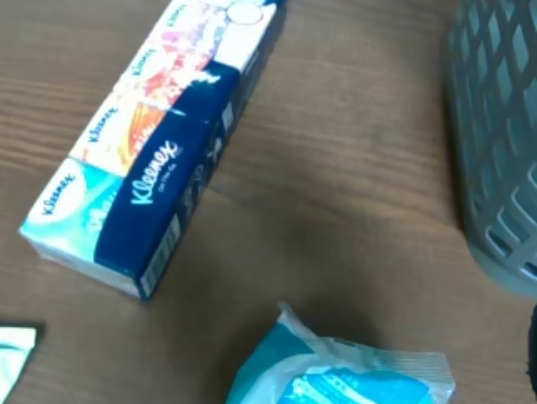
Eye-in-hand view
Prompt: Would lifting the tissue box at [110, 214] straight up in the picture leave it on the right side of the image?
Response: no

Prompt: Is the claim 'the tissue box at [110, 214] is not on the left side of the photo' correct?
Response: no

